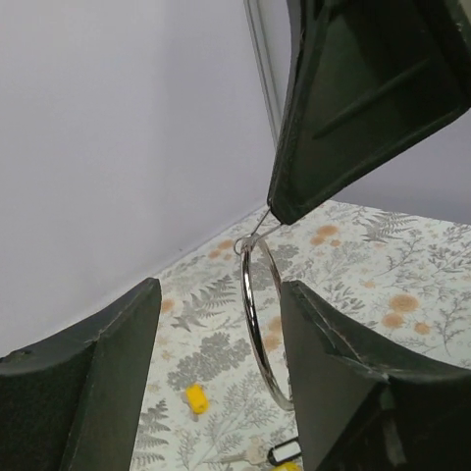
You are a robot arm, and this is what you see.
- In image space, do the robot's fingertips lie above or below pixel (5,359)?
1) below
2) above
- 2) above
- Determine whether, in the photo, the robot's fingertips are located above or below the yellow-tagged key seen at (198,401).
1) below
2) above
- 2) above
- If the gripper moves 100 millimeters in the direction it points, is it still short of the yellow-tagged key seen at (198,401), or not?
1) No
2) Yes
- 1) No
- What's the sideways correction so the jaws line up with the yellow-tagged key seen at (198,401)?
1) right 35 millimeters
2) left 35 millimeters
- 2) left 35 millimeters
